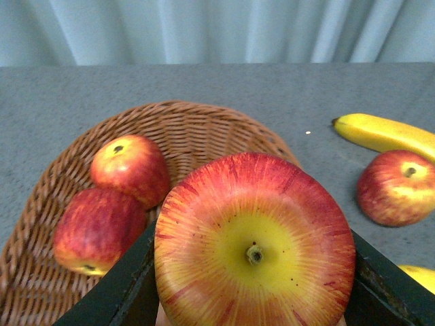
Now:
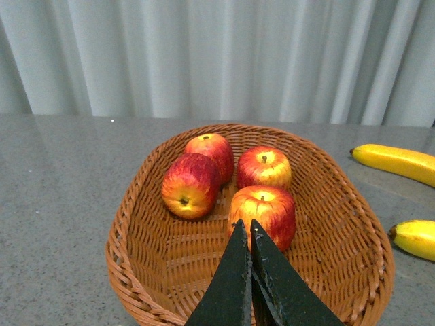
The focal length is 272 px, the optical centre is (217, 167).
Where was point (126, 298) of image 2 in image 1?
out of view
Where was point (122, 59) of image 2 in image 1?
out of view
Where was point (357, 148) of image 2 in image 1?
[341, 119]
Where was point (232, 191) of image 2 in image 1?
hidden
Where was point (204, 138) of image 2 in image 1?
[116, 150]
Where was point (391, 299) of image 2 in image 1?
out of view
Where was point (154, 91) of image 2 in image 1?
[67, 28]
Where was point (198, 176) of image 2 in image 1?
[97, 243]
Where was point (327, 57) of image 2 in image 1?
out of view
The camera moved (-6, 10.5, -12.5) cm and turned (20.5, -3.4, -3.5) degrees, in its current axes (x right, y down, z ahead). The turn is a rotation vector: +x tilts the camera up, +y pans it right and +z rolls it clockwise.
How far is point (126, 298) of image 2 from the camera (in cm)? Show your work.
Match in image 1: out of view, so can't triangulate
Depth: about 17.2 cm
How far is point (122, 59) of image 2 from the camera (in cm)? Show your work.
Match in image 1: out of view, so can't triangulate
Depth: about 61.5 cm
